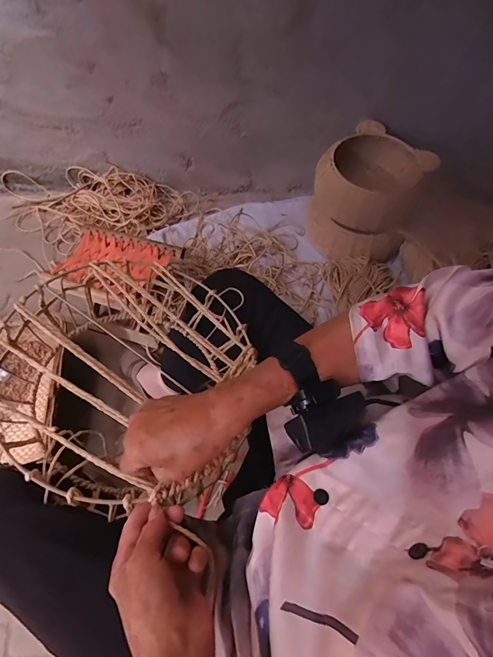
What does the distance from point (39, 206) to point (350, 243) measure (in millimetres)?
1081

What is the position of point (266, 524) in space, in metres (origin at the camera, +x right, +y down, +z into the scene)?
(0.016, 0.159, 0.292)

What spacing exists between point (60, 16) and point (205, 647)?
123.1 centimetres

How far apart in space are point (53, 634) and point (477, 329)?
44.5 cm

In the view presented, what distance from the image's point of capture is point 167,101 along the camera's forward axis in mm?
1055

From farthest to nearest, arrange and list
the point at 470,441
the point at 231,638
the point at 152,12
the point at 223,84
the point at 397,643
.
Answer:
1. the point at 223,84
2. the point at 152,12
3. the point at 231,638
4. the point at 470,441
5. the point at 397,643

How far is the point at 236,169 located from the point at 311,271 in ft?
1.56

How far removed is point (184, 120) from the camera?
110.8 cm

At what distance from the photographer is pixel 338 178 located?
1.07m

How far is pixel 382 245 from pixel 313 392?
995 millimetres

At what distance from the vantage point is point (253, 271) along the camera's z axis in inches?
45.95

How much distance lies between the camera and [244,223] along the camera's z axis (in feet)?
4.18

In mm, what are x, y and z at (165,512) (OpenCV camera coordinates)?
(-75, 172, 337)

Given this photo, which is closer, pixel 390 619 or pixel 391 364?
pixel 390 619

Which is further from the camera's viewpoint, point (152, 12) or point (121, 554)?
point (152, 12)

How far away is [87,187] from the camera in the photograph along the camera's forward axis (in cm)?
129.5

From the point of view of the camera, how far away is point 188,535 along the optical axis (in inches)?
12.96

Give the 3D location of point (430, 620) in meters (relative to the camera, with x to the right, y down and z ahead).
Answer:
(0.091, 0.145, 0.179)

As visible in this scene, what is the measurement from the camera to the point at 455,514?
0.22 m

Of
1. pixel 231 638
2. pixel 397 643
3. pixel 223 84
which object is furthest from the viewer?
pixel 223 84

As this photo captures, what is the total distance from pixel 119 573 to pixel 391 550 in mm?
209

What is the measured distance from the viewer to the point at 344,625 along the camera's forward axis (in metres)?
0.21

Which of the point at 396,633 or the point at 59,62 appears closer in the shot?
the point at 396,633
